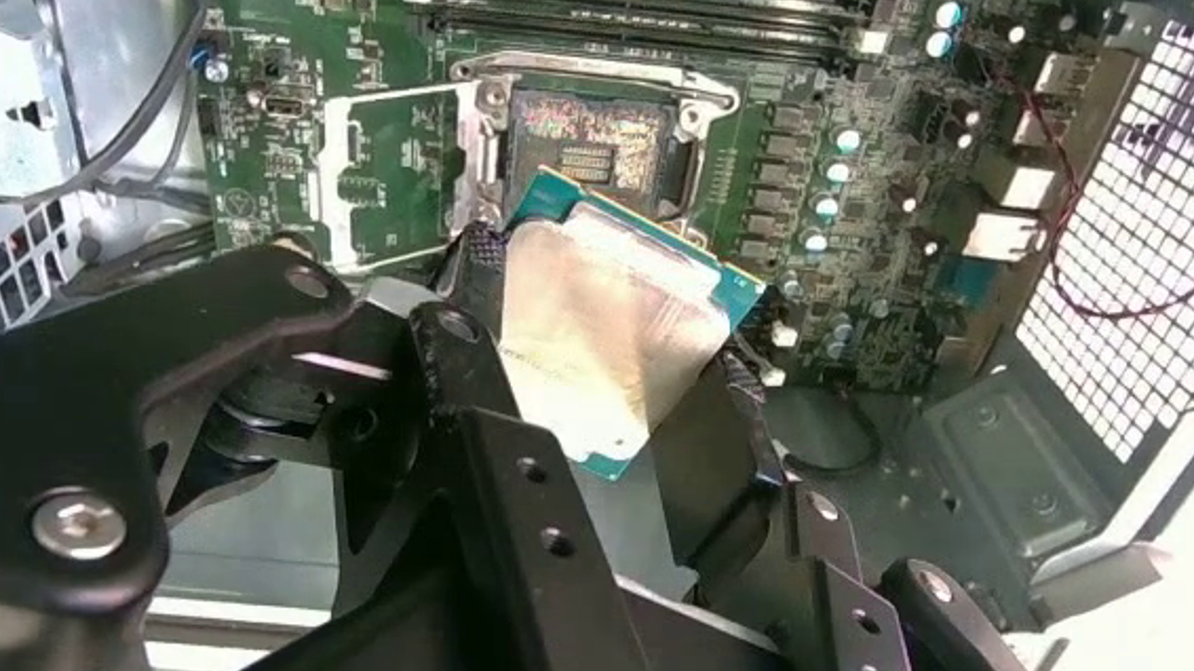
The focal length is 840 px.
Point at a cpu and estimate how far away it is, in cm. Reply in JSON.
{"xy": [608, 332], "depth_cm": 14.2}
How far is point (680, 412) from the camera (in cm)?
15.0
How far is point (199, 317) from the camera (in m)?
0.088
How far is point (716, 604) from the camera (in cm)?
11.3
